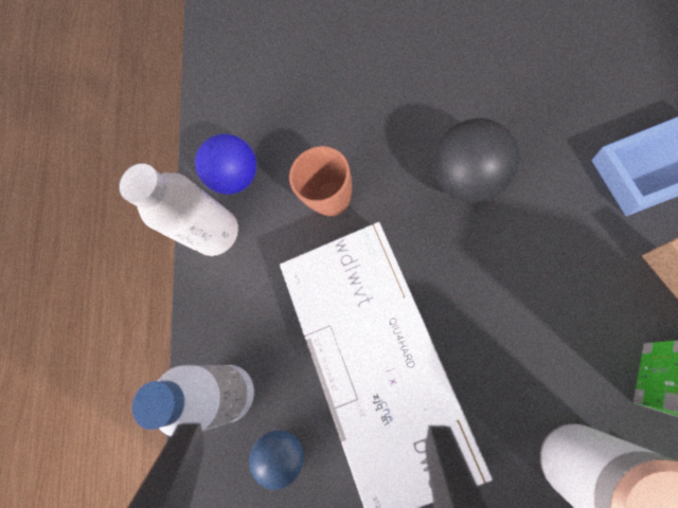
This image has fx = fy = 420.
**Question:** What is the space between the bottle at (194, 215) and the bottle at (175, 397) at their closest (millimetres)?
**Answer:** 107

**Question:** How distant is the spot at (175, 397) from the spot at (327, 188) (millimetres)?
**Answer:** 224

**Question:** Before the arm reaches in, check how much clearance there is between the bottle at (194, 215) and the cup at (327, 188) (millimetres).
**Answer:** 73

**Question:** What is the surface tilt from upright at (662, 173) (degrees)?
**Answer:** 90

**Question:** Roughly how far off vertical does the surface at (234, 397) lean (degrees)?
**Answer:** 0

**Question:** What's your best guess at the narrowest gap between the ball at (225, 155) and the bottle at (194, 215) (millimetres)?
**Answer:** 8

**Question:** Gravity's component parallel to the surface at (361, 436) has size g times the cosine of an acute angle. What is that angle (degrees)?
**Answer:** 90

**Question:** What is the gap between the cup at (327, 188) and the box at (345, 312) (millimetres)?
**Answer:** 29

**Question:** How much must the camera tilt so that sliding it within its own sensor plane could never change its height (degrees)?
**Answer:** 18

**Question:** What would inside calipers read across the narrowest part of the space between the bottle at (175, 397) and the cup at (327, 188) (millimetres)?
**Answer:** 153

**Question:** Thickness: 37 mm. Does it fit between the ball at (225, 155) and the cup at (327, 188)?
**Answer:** yes

